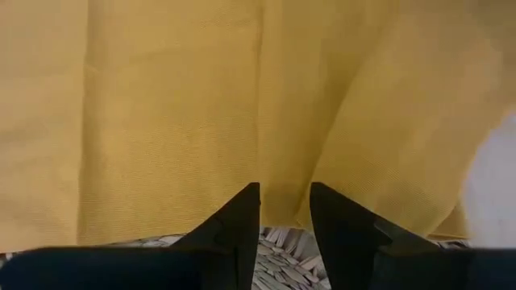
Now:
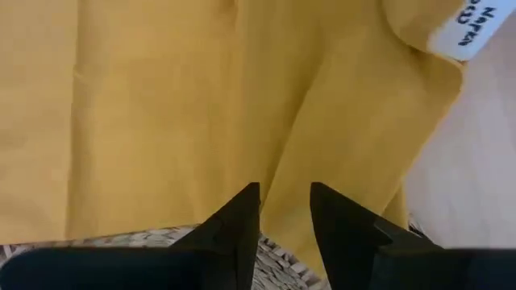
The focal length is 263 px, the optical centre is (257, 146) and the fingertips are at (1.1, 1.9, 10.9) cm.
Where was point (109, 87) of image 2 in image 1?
[122, 80]
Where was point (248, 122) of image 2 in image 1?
[279, 118]
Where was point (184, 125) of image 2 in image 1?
[206, 120]
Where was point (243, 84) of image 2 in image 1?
[273, 78]
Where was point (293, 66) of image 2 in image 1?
[329, 59]
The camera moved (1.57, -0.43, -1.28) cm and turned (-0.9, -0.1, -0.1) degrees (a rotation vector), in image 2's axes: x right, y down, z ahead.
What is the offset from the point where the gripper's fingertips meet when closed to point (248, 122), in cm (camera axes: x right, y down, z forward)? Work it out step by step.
Same point in image 1: (279, 118)
Lens distortion: small
Corrected for the turn = (279, 118) rotated by (0.9, 0.1, 0.1) degrees = (280, 114)
Disparity in x = 280 - 248 = 32 px
Pixels from centre = 280 - 257 = 23 px
Depth = (focal length * move right - pixels from centre * move ahead) / disparity = (263 * 1.57 - 23 * (-1.28)) / 32 = (412.91 - (-29.44)) / 32 = 442.35 / 32 = 13.8 cm
Right of the camera = (x - centre x) * depth / focal length = (248 - 257) * 13.8 / 263 = -0.5 cm
Down from the camera = (y - centre y) * depth / focal length = (122 - 146) * 13.8 / 263 = -1.3 cm
Offset = (right, down, depth) - fingertips = (-0.5, -1.3, 13.8) - (1.1, 1.9, 10.9) = (-1.6, -3.2, 2.9) cm
Would closing now pinch that exact spot? no
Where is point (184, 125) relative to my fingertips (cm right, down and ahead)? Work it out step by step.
Same point in image 1: (206, 120)
Lens distortion: small
Corrected for the turn = (206, 120) rotated by (0.9, 0.1, 0.1) degrees = (206, 116)
Disparity in x = 206 - 184 = 22 px
Pixels from centre = 206 - 257 = -51 px
Depth = (focal length * move right - pixels from centre * move ahead) / disparity = (263 * 1.57 - (-51) * (-1.28)) / 22 = (412.91 - 65.28) / 22 = 347.63 / 22 = 15.8 cm
Right of the camera = (x - centre x) * depth / focal length = (184 - 257) * 15.8 / 263 = -4.4 cm
Down from the camera = (y - centre y) * depth / focal length = (125 - 146) * 15.8 / 263 = -1.3 cm
Offset = (right, down, depth) - fingertips = (-4.4, -1.3, 15.8) - (1.1, 1.9, 10.9) = (-5.5, -3.2, 4.9) cm
Would closing now pinch that exact spot? no
